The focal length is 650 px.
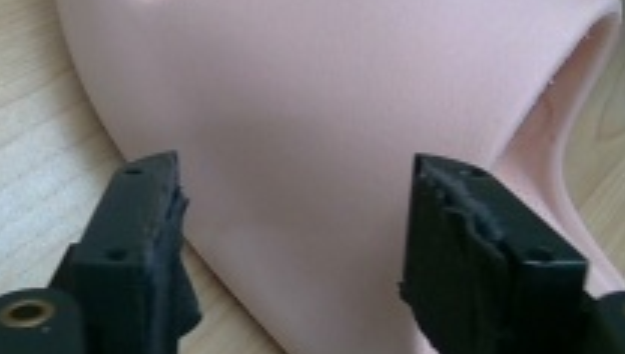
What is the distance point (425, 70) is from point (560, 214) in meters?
0.094

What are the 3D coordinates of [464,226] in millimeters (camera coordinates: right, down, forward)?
(20, 7, 89)

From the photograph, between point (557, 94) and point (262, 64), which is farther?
point (557, 94)

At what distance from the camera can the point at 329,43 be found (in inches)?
5.46

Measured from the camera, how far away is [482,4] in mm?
143

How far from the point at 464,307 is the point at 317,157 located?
0.059 m

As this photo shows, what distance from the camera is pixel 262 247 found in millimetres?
154

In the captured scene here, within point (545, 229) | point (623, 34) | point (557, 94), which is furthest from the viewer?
point (623, 34)

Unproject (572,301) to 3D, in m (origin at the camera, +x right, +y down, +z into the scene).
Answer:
(0.029, 0.014, 0.078)

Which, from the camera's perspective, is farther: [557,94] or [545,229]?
[557,94]

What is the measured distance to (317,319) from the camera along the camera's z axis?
155mm

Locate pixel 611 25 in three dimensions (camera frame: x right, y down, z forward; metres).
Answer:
(0.072, -0.037, 0.169)

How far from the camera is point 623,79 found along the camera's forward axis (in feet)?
0.969

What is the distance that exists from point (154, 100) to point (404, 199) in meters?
0.061

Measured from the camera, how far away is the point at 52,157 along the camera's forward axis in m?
0.160

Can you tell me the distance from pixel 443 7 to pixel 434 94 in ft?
0.068

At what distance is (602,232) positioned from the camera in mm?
251

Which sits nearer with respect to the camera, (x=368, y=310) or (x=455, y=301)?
(x=455, y=301)

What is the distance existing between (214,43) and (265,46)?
0.037 ft

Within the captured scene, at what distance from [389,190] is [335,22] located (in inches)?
1.47

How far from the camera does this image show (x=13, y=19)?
0.169 meters

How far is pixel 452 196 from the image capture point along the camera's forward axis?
0.095 m

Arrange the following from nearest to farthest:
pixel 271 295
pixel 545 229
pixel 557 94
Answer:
pixel 545 229
pixel 271 295
pixel 557 94
